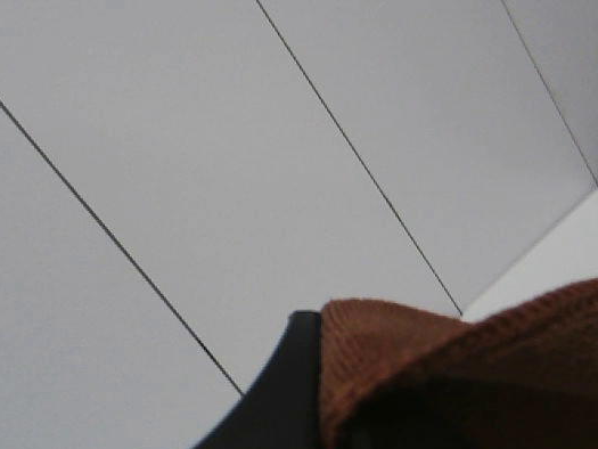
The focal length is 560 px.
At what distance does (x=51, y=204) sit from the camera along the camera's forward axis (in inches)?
27.89

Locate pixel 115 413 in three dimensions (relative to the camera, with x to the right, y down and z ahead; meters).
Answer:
(-0.243, 0.250, 0.774)

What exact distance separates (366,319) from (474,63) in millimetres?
892

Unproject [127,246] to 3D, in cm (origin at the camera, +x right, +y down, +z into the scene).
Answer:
(-22.5, 2.9, 75.0)

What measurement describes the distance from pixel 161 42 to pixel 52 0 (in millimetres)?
130

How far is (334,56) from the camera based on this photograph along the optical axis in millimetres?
826

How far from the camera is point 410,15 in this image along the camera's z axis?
33.83 inches

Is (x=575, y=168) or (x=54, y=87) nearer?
(x=54, y=87)

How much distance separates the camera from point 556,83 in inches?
37.97

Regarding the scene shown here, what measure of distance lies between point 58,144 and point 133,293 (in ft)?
0.69

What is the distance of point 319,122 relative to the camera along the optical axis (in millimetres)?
830

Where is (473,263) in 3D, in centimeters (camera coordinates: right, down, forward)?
(29.9, 6.7, 95.6)

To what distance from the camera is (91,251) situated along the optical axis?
733 millimetres

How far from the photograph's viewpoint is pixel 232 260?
31.78 inches

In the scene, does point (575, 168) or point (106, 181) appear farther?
point (575, 168)

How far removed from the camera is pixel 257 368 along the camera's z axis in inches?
33.02

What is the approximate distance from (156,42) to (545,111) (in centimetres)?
65.9

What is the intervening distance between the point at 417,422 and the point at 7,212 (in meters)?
0.72

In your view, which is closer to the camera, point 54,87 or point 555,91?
point 54,87

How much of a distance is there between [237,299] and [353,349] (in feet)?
2.40

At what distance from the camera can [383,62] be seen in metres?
0.85
